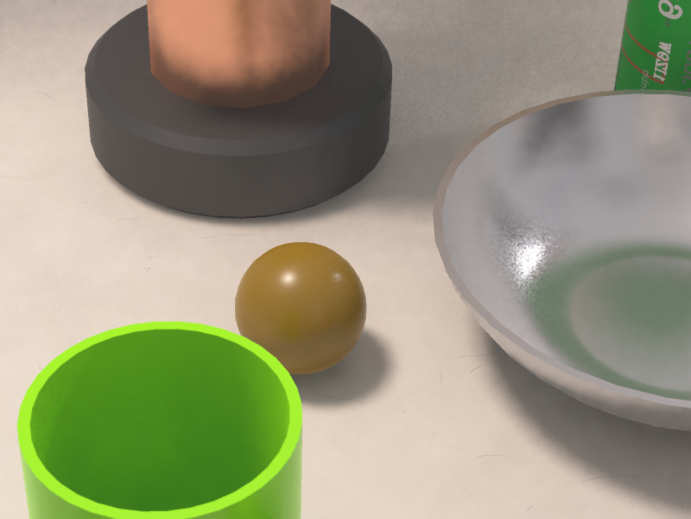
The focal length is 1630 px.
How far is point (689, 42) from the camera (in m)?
0.60
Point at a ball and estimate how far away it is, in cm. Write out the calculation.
Position in the image: (301, 306)
Endpoints: (250, 264), (354, 345)
Apparent span = √((354 − 250)² + (345 − 264)²) = 132 px
Actual span ≈ 4.2 cm
Distance = focal length × actual span / apparent span = 1630 × 4.2 / 132 = 51.9 cm
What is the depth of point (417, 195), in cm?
61.4
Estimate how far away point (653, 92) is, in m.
0.59
